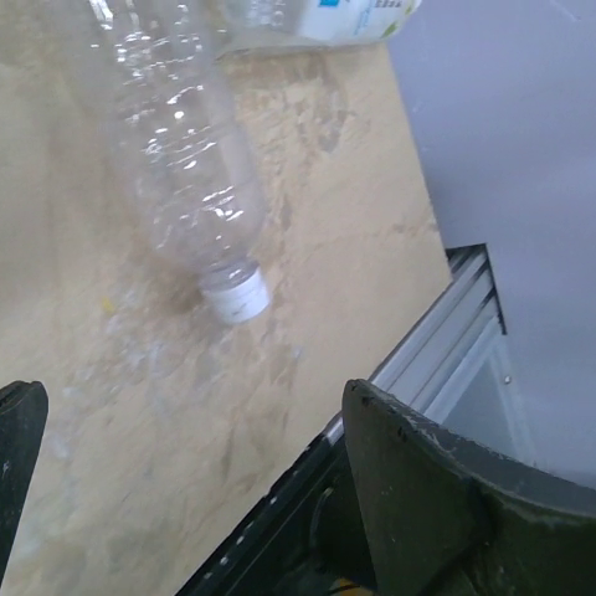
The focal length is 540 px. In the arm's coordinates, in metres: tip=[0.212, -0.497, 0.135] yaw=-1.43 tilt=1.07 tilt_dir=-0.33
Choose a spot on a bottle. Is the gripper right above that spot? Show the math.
Bottle: at (139, 46)
Going straight down, the gripper lands at: (29, 367)
Error right in the picture ≈ 0.025 m
Error up in the picture ≈ 0.137 m
Picture right, in the arm's axes = (cos(yaw), sin(yaw)) = (cos(-1.43), sin(-1.43)) = (0.140, -0.990)
Picture up, in the arm's axes = (-sin(yaw), cos(yaw)) = (0.990, 0.140)
Move = error right × picture right + error up × picture up = 0.025 × (0.140, -0.990) + 0.137 × (0.990, 0.140) = (0.139, -0.006) m
New position = tip + move = (0.212, -0.497) + (0.139, -0.006) = (0.351, -0.503) m
Length of the move = √(0.139² + (-0.006)²) = 0.139 m
Lined up (within 0.02 m)? 0.139 ≥ 0.02, so no
